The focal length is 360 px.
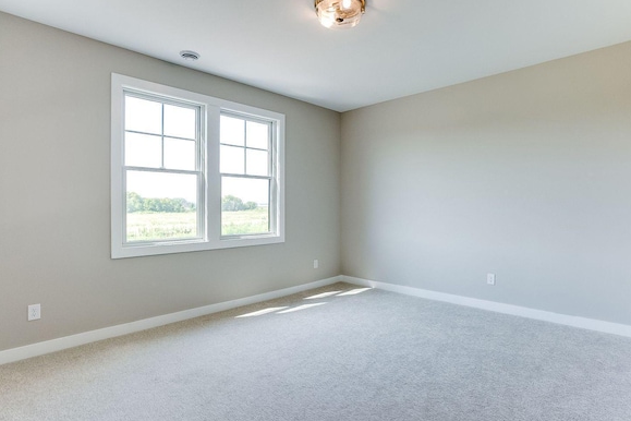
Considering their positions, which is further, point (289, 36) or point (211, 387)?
point (289, 36)

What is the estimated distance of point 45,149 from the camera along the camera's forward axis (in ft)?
9.66

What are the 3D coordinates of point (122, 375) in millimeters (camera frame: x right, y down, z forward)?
(-1327, 1137, 2529)

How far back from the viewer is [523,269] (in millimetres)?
3760

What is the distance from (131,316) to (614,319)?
4.45 m

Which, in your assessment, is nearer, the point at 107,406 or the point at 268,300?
the point at 107,406

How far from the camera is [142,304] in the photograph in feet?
11.4

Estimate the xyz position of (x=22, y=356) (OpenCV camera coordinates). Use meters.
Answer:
(-2.25, 1.12, 2.83)

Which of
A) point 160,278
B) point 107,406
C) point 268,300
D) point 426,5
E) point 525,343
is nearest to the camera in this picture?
point 107,406

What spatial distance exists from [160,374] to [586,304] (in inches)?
148

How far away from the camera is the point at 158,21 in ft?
9.24

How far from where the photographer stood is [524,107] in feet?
12.2

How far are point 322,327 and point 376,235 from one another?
1994 millimetres

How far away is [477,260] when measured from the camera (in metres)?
4.11

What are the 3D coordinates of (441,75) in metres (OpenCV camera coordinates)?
(1.42, -1.51, 3.95)

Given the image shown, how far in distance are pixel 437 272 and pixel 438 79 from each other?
232 cm

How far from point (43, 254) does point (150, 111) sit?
1601 mm

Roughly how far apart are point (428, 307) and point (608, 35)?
310cm

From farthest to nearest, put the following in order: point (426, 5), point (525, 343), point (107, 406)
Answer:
point (525, 343) → point (426, 5) → point (107, 406)

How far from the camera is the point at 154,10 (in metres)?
2.66

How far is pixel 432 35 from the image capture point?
9.81 feet

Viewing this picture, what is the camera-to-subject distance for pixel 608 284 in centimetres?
325

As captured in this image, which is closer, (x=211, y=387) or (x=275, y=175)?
(x=211, y=387)
